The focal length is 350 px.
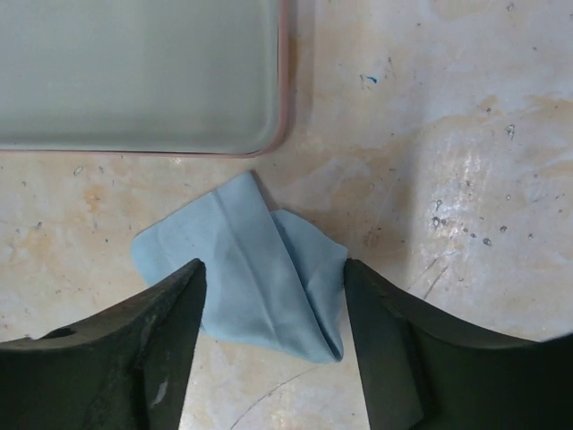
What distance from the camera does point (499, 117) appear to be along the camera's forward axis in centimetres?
12.6

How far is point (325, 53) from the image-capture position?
0.435 feet

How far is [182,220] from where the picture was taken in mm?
163

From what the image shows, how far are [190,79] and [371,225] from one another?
97 mm

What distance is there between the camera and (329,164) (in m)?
0.143

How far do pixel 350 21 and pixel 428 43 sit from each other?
0.096ft

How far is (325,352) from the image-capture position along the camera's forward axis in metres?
0.146

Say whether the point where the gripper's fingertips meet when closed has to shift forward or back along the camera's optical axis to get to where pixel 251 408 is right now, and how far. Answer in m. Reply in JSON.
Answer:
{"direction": "forward", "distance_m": 0.034}

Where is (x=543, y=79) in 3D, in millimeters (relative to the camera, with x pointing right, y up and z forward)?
(89, 48, 120)

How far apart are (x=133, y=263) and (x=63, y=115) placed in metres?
0.078

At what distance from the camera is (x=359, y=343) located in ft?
0.410

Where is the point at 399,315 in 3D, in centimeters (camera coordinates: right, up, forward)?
(2.8, -2.4, 8.6)

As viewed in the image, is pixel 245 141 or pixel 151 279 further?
pixel 151 279

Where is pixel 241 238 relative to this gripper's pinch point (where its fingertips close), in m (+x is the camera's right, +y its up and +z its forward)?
(-0.016, 0.011, 0.008)

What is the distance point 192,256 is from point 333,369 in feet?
0.282

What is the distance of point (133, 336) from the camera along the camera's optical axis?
0.250 feet

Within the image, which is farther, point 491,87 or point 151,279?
point 151,279

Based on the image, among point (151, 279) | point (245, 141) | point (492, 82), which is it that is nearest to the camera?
point (492, 82)

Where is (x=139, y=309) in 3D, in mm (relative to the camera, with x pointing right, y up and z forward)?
(-38, -24, 90)

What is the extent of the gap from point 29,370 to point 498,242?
0.148 metres

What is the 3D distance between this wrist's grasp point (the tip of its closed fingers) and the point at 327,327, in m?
0.034

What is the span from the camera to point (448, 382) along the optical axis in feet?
0.198

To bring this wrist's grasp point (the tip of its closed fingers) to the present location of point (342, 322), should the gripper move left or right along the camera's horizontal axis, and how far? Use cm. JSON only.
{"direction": "right", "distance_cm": 2.9}

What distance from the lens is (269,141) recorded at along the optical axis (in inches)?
5.73

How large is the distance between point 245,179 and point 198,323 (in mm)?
62

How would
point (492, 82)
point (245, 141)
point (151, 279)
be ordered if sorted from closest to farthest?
1. point (492, 82)
2. point (245, 141)
3. point (151, 279)
